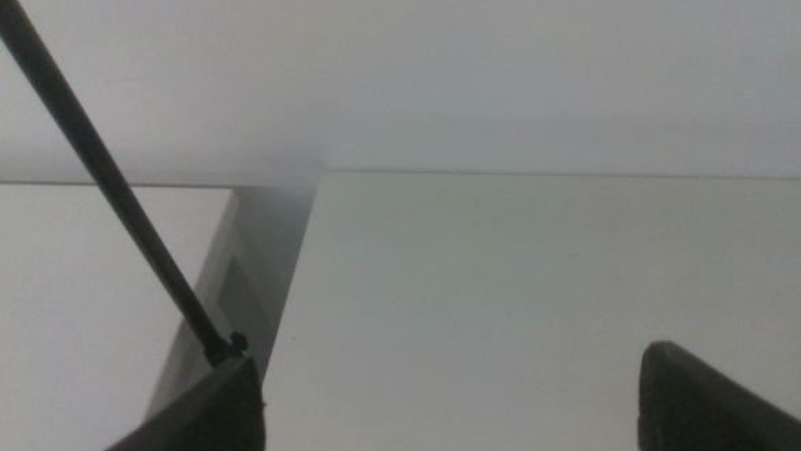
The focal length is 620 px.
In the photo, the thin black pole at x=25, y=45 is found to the left of the gripper.
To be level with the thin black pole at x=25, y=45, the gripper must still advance 23.5cm.
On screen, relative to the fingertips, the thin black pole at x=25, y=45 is higher.
